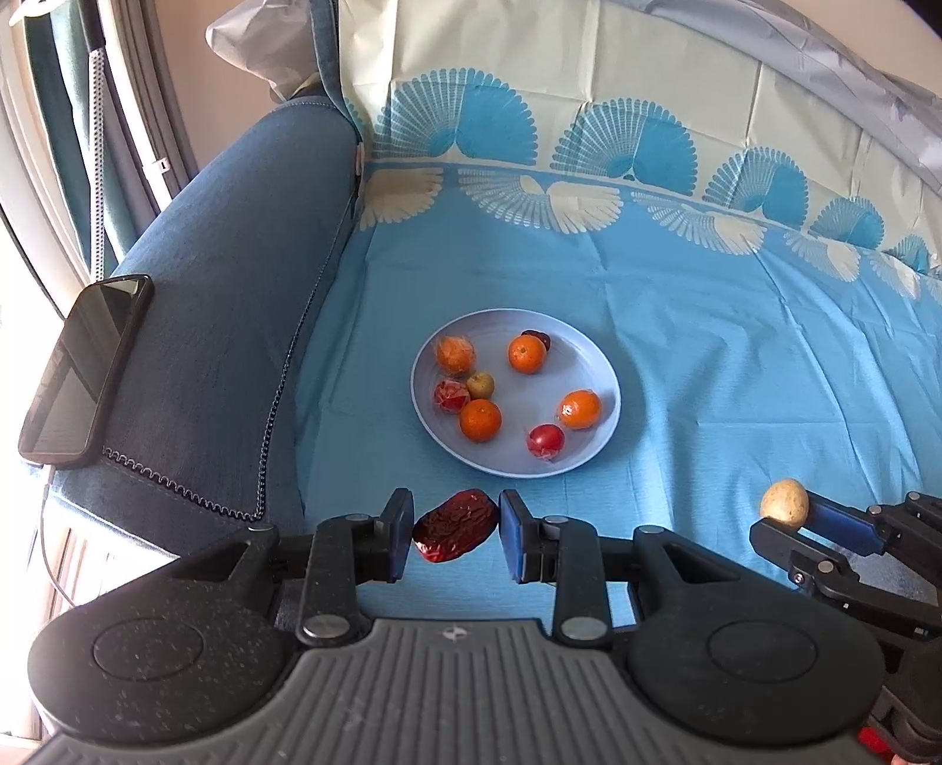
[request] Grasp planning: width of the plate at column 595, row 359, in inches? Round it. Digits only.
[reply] 8
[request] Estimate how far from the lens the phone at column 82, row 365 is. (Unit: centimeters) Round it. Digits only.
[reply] 22
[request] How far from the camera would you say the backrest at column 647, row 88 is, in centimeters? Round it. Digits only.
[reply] 54
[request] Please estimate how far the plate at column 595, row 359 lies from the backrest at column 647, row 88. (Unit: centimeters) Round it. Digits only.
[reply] 51
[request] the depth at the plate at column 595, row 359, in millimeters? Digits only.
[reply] 433
